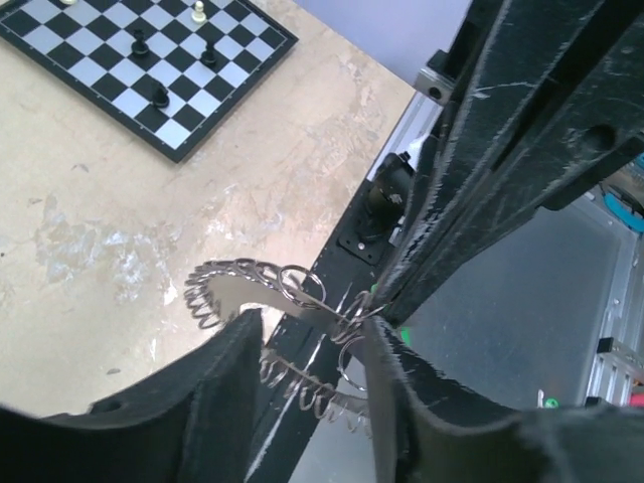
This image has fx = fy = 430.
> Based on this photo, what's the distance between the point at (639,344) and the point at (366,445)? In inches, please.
22.2
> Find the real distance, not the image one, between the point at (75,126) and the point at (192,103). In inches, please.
6.3
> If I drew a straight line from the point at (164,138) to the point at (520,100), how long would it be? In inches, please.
22.8
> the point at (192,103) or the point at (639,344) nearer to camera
point at (192,103)
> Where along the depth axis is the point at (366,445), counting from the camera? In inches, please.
22.6
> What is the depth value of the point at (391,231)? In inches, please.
26.7
